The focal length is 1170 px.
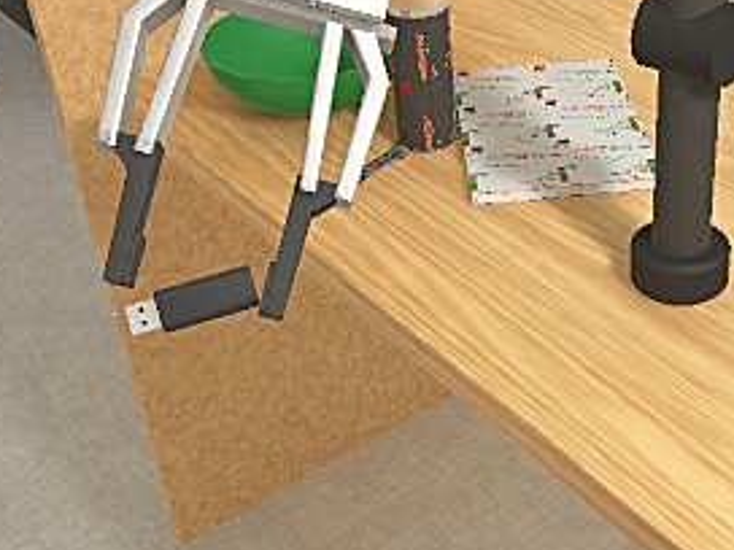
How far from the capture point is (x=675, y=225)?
787mm

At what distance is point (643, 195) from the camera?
934mm

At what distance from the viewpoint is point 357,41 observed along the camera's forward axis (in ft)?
1.598

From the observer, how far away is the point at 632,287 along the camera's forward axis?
83.6 centimetres

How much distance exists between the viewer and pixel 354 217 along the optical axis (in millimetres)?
952

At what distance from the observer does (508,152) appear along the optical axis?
99.0 cm

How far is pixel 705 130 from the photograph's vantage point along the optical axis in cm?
74.4

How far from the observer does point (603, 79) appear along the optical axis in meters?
1.086

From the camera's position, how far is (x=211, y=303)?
1.569ft
